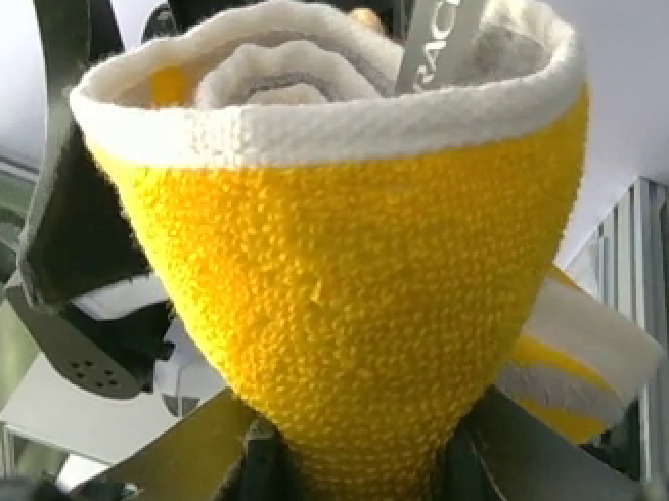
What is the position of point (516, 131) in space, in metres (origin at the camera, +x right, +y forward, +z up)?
(0.019, 0.082, 0.012)

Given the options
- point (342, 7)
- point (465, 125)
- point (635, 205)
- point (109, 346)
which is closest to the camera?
point (465, 125)

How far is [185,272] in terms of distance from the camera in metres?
0.09

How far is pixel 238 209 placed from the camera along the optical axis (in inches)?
3.28

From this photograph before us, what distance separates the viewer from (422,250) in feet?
0.28

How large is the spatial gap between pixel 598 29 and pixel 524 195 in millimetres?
625

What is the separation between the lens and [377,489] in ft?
0.33

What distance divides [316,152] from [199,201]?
0.01 metres

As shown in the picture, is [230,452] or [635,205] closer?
[230,452]

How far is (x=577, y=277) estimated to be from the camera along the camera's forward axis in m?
0.82

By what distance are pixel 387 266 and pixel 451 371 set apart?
1.8 centimetres

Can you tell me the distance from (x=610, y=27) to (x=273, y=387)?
2.069 feet

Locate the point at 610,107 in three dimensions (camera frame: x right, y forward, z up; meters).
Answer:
(0.247, 0.702, 0.128)

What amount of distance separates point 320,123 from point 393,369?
30 mm

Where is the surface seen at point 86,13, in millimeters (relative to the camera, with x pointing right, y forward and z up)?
(-72, 235, 69)

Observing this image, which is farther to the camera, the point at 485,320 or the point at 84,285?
the point at 84,285

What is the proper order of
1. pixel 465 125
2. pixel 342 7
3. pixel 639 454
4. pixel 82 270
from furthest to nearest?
pixel 639 454 → pixel 342 7 → pixel 82 270 → pixel 465 125

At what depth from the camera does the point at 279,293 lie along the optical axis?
3.43 inches

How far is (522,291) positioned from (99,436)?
7.095ft

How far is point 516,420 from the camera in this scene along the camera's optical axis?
9.4 centimetres

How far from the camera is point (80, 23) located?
0.770ft

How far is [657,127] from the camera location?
70.2 centimetres
